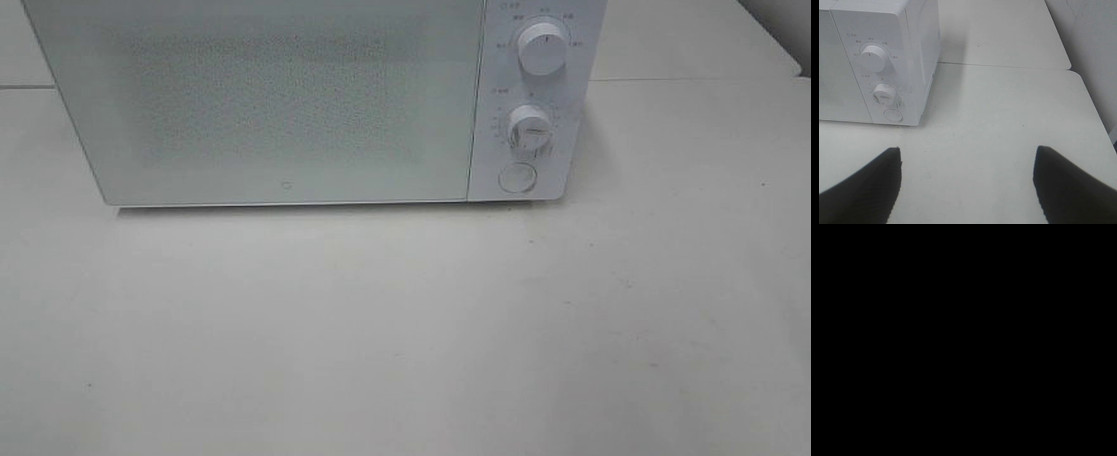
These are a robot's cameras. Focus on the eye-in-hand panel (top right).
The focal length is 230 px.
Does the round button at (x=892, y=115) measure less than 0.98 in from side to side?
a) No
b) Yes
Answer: a
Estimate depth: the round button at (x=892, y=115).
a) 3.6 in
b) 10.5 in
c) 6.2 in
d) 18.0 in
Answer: d
